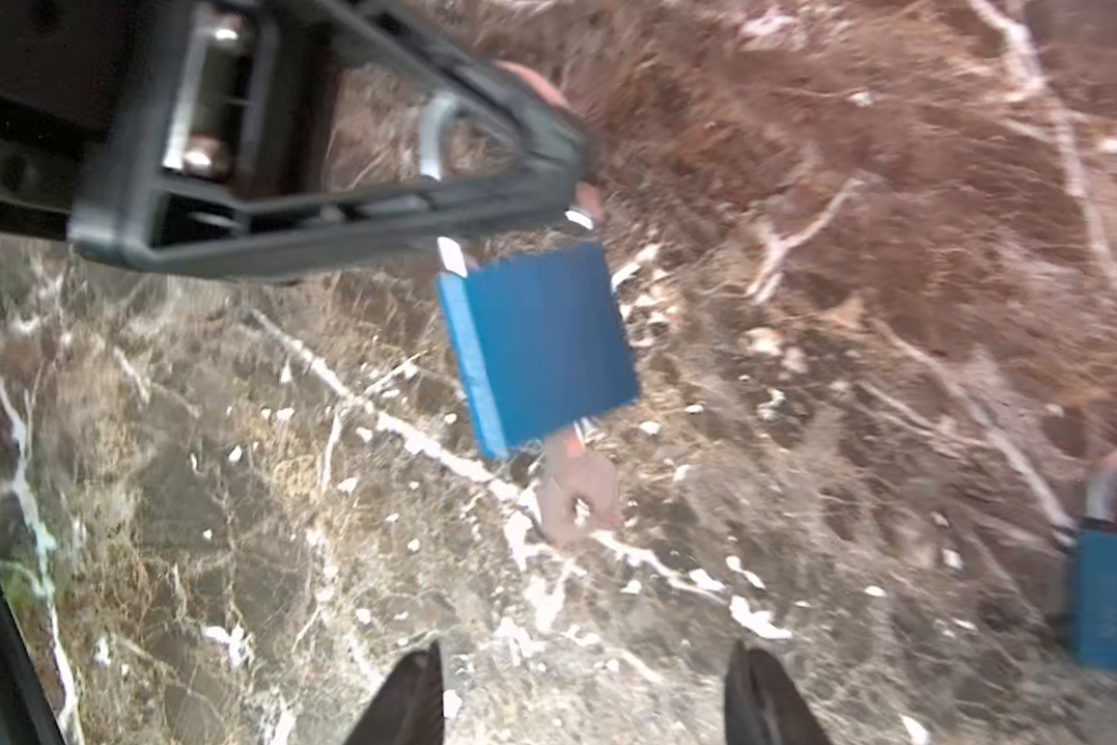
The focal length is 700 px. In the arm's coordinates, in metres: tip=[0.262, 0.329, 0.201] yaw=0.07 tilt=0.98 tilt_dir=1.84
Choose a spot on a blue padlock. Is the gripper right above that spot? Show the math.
Blue padlock: pixel (534, 314)
Where the gripper would land: (718, 684)
Gap right in the picture ~ -0.011 m
Gap up in the picture ~ 0.060 m
Picture right, in the arm's axes = (cos(yaw), sin(yaw)) = (cos(0.07), sin(0.07)) = (0.998, 0.070)
Picture up, in the arm's axes = (-sin(yaw), cos(yaw)) = (-0.070, 0.998)
Move = gap right * picture right + gap up * picture up = -0.011 * (0.998, 0.070) + 0.060 * (-0.070, 0.998) = (-0.015, 0.059) m
Target = tip + move = (0.262, 0.329) + (-0.015, 0.059) = (0.247, 0.388) m
Length of the move = sqrt((-0.015)**2 + 0.059**2) = 0.061 m
Lined up (within 0.02 m)? 0.061 >= 0.02, so no
